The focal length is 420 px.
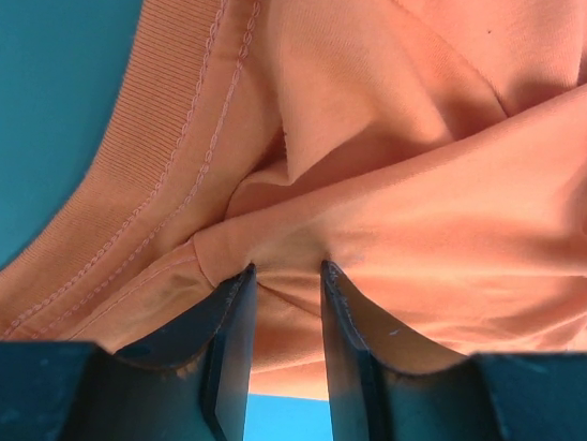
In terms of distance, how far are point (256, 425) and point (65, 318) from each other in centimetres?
13.7

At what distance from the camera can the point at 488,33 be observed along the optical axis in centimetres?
10.8

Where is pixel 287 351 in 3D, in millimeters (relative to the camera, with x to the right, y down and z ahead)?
(-2, 49, 158)

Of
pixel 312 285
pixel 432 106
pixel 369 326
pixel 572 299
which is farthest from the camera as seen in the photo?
pixel 572 299

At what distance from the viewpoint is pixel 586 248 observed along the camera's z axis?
0.552ft

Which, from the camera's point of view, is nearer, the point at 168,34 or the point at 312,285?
the point at 168,34

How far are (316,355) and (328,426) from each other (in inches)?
4.72

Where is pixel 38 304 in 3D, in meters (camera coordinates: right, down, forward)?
(-0.083, 0.027, 0.132)

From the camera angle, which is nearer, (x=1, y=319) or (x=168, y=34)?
(x=168, y=34)

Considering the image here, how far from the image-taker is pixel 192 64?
0.100 metres

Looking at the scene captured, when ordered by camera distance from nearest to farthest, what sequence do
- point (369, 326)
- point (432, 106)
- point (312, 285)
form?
point (369, 326)
point (432, 106)
point (312, 285)

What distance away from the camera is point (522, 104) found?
4.86 inches

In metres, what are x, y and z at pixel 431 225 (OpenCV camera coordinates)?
(0.048, 0.002, 0.146)

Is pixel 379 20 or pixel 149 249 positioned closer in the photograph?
pixel 379 20

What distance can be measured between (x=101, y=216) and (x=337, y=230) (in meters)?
0.072

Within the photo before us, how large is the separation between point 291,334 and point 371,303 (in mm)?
62

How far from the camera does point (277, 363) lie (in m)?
0.158

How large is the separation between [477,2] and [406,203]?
57mm

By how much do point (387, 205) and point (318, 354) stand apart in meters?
0.067

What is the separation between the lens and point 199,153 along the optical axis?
0.371 ft

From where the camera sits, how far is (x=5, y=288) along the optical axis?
0.422ft

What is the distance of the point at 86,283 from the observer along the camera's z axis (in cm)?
13.2

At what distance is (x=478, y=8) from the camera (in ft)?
0.337
